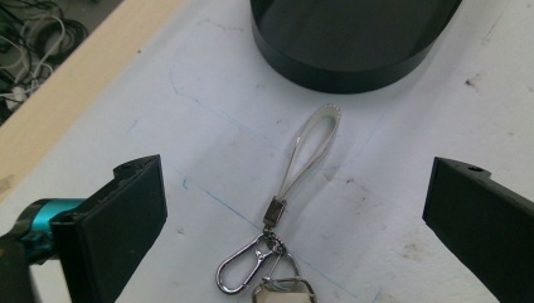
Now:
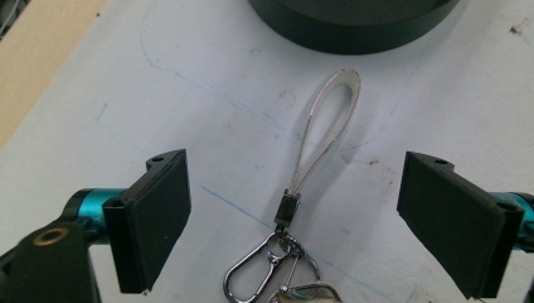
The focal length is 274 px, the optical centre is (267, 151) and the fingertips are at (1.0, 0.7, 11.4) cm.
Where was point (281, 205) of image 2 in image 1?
[269, 208]
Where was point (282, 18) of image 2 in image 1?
[283, 63]
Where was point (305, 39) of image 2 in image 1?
[300, 79]
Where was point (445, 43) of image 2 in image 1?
[413, 89]
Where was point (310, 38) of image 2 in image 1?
[303, 79]
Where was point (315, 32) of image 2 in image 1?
[307, 74]
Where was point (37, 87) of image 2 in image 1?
[81, 105]
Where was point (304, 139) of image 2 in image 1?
[292, 157]
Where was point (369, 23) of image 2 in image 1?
[348, 69]
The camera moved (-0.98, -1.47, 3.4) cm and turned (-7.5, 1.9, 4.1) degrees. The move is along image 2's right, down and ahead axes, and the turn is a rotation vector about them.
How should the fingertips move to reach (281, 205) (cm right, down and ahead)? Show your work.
In image 1: (269, 208)
Lens distortion: small
With the camera's turn undone = (269, 208) rotated by (7.5, -1.9, -4.1) degrees = (263, 171)
Disparity in y = 171 − 205 = -34 px
Pixels from centre = 171 − 151 = 20 px
Depth = (focal length × move down − pixels from centre × move ahead) / disparity = (274 × (-1.47) − 20 × 3.4) / (-34) = (-402.78 − 68) / (-34) = -470.78 / (-34) = 13.8 cm
Right of the camera = (x − centre x) × depth / focal length = (281 − 267) × 13.8 / 274 = 0.7 cm
Down from the camera = (y − centre y) × depth / focal length = (205 − 151) × 13.8 / 274 = 2.7 cm
Offset = (right, down, depth) − fingertips = (0.7, 2.7, 13.8) − (1.0, 0.7, 11.4) = (-0.3, 2.0, 2.4) cm
Is that point where the fingertips would close? no
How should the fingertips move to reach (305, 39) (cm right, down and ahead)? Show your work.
In image 1: (300, 79)
Lens distortion: small
With the camera's turn undone = (300, 79) rotated by (7.5, -1.9, -4.1) degrees = (285, 37)
Disparity in x = 285 − 305 = -20 px
Pixels from centre = 285 − 267 = 18 px
Depth = (focal length × move right − pixels from centre × move ahead) / disparity = (274 × (-0.98) − 18 × 3.4) / (-20) = (-268.52 − 61.2) / (-20) = -329.72 / (-20) = 16.5 cm
Right of the camera = (x − centre x) × depth / focal length = (305 − 267) × 16.5 / 274 = 2.3 cm
Down from the camera = (y − centre y) × depth / focal length = (39 − 151) × 16.5 / 274 = -6.7 cm
Offset = (right, down, depth) − fingertips = (2.3, -6.7, 16.5) − (1.0, 0.7, 11.4) = (1.3, -7.4, 5.1) cm
Is that point where the fingertips would close? no
